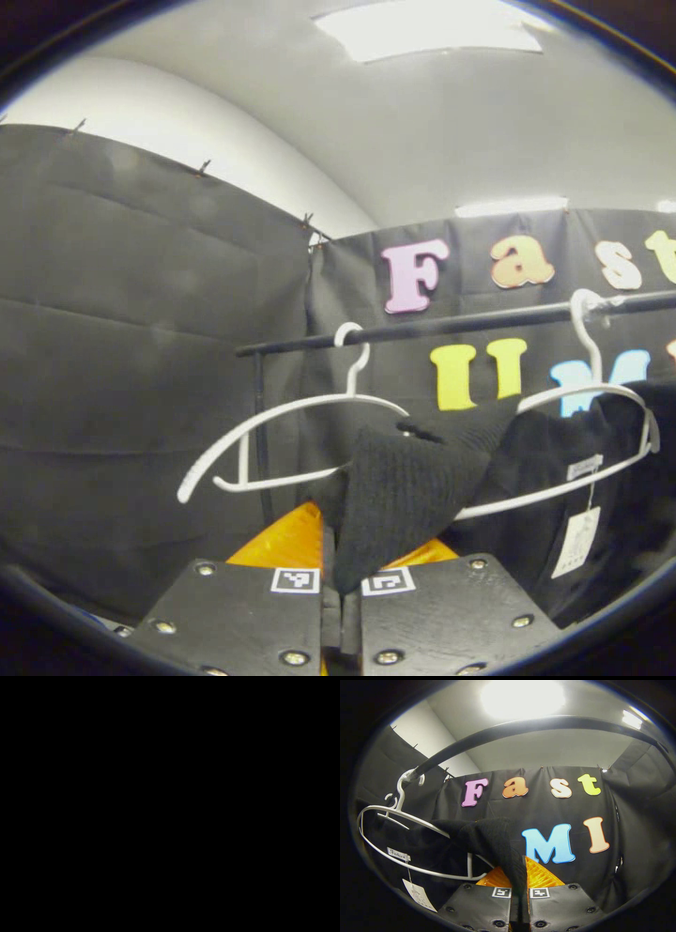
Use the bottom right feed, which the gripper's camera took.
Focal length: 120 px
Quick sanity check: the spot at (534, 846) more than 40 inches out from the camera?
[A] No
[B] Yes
A
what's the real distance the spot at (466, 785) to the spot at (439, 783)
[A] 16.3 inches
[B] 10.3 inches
A
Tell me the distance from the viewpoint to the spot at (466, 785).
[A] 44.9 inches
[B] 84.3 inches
A
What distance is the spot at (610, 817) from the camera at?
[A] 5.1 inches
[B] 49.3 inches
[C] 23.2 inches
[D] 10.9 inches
C
